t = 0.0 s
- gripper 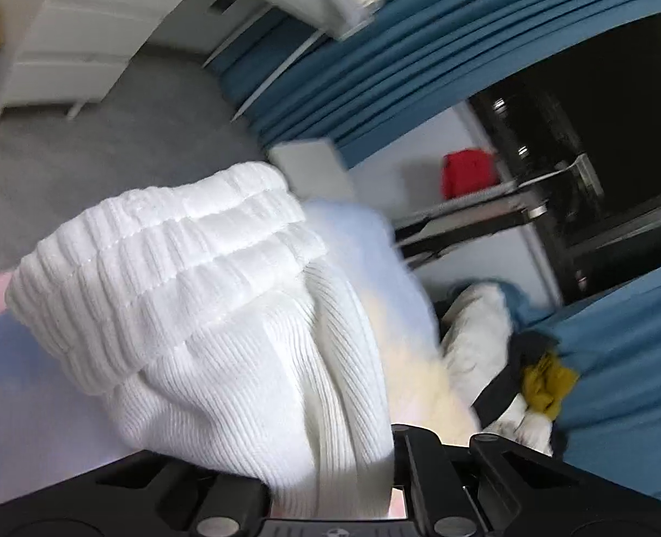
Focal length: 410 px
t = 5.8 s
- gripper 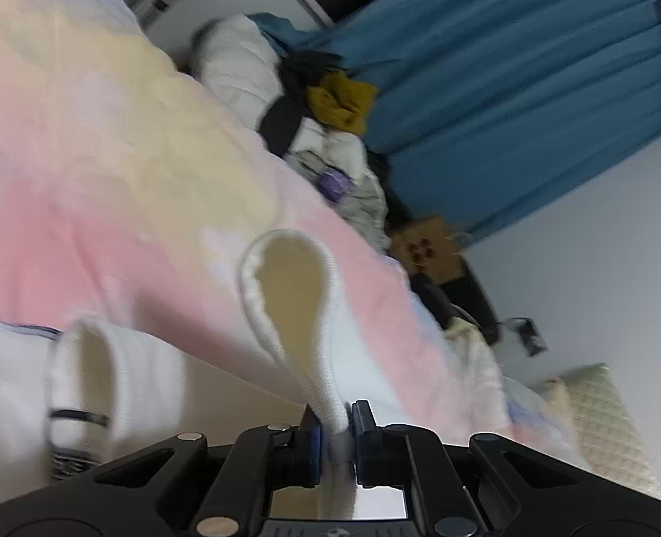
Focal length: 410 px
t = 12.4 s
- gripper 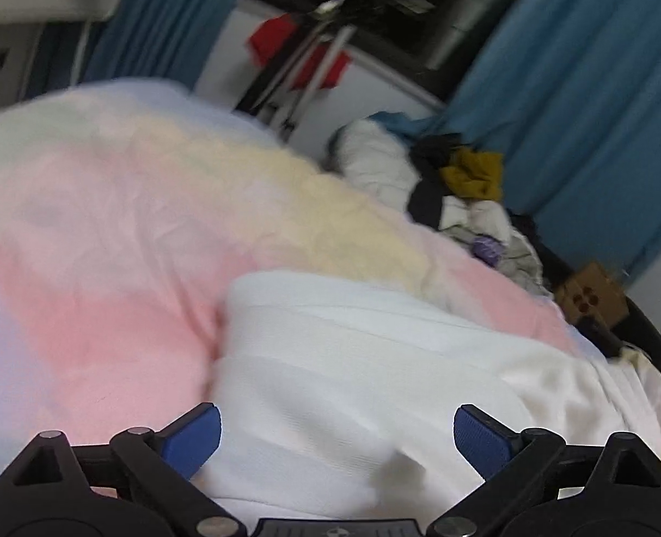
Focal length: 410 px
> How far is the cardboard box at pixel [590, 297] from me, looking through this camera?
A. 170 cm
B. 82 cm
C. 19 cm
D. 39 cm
A.
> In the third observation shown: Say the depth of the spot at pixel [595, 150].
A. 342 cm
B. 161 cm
B.
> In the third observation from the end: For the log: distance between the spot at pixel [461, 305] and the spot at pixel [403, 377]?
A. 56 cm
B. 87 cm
B.
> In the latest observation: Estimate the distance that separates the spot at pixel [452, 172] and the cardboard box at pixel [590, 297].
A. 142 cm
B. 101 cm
B.
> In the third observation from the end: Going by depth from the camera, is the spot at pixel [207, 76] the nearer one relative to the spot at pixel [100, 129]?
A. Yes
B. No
B.
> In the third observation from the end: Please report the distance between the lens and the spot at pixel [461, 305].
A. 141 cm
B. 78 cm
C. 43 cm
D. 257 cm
A.
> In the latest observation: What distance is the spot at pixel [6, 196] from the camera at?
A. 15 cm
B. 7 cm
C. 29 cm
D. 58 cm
C.
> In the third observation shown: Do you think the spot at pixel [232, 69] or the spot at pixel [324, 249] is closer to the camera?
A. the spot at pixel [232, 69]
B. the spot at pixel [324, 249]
B.
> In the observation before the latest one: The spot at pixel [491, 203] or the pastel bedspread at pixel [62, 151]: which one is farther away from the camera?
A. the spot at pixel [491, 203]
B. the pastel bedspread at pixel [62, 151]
A.
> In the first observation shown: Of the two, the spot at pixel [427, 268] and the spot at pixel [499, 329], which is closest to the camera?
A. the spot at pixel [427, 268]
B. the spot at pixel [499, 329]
B.
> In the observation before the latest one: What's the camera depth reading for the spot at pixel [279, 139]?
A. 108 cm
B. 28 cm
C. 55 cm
A.
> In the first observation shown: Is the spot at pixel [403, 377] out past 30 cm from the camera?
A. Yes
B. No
A.
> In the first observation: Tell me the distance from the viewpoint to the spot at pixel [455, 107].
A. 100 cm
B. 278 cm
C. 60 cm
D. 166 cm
D.
